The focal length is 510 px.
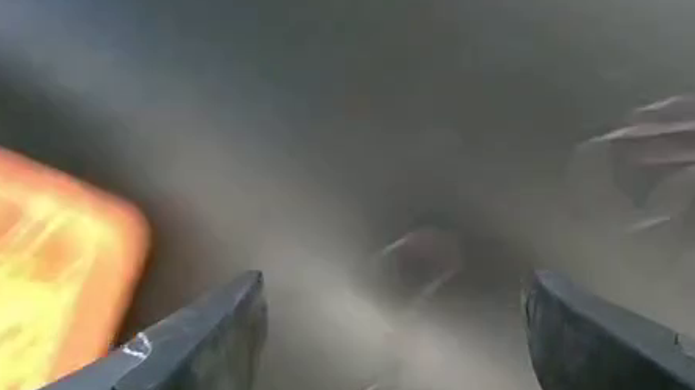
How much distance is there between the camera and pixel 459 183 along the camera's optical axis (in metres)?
0.257

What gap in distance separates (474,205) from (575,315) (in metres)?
0.174

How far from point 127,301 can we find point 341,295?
0.424 ft

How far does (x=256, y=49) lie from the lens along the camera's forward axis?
0.290 metres

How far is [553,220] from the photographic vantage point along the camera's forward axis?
9.63 inches

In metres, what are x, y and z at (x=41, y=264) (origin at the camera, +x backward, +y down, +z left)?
(-0.289, 0.040, 0.175)

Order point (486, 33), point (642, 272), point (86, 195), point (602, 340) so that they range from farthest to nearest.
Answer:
point (86, 195)
point (486, 33)
point (642, 272)
point (602, 340)

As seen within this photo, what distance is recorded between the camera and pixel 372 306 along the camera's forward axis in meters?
0.261

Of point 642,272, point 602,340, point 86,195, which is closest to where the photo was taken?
point 602,340

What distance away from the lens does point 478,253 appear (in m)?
0.251

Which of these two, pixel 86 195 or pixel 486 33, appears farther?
pixel 86 195

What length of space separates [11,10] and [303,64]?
20.8cm

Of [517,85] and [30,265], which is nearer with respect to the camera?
[517,85]

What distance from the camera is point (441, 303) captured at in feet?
0.832

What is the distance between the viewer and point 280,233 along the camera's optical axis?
0.277m

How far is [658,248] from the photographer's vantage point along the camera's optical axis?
23.2cm

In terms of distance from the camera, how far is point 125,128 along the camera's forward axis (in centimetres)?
30.6

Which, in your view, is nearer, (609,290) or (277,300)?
(609,290)

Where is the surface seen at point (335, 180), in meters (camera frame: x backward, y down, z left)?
(-0.273, -0.008, 0.007)

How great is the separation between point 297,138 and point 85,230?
0.130 m

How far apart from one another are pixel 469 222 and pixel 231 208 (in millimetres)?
130

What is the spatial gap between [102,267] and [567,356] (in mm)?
261

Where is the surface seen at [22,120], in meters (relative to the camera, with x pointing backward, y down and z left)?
(-0.324, -0.047, 0.207)
